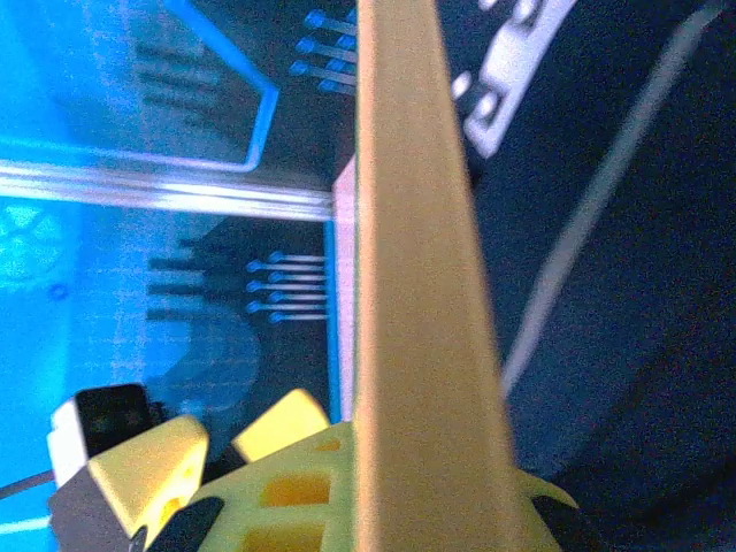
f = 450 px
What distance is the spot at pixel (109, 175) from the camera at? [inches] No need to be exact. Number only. 28
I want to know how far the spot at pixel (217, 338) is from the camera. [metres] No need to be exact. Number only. 0.76
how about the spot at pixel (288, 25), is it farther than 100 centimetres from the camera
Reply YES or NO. NO
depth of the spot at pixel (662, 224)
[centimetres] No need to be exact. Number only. 17
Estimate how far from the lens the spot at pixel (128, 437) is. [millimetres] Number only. 242
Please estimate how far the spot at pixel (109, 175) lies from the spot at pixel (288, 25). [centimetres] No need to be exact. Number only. 44
